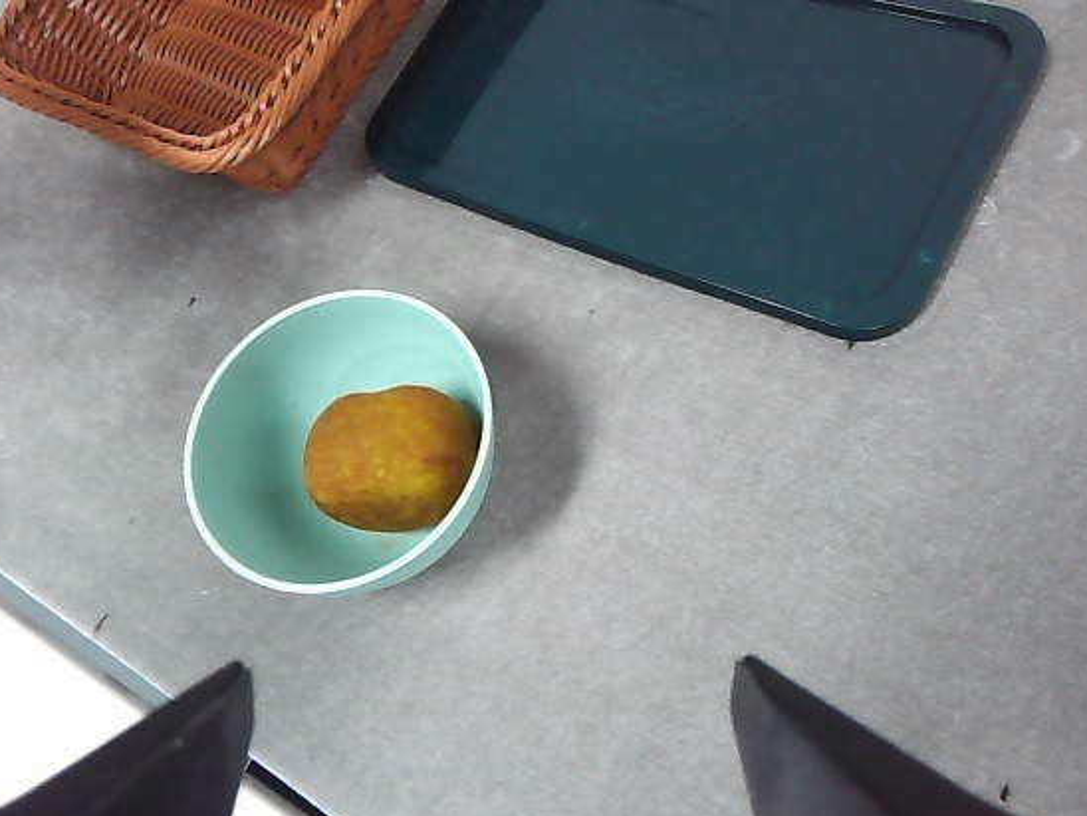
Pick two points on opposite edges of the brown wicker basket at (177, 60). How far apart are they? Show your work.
Real span ≈ 17.2 cm
Opposite edges: (0, 95), (356, 95)
Span in the image = 356 - 0 = 356 px
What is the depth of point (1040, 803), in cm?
27.9
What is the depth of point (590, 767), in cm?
31.7
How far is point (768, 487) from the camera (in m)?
0.336
